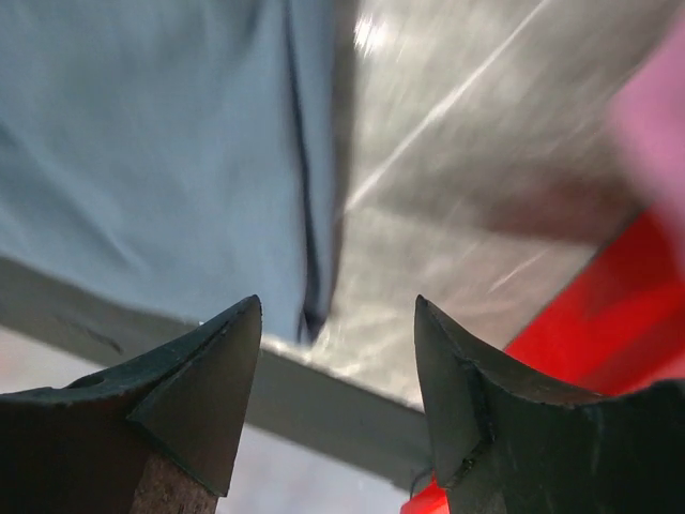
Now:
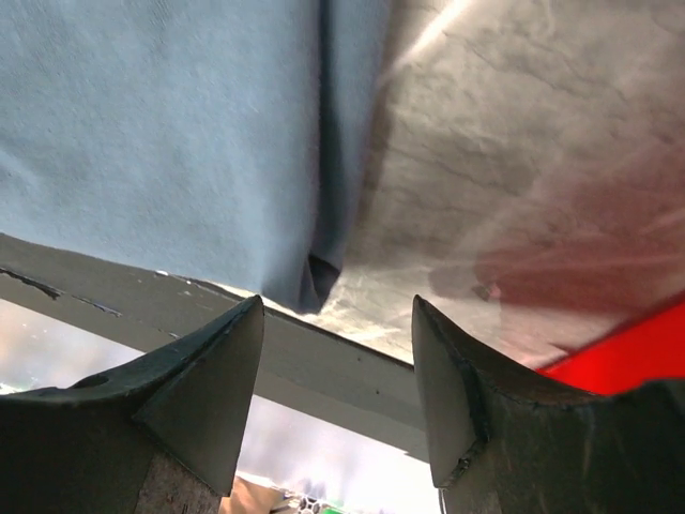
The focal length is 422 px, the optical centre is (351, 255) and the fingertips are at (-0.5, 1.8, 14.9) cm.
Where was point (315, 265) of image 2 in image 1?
[307, 313]
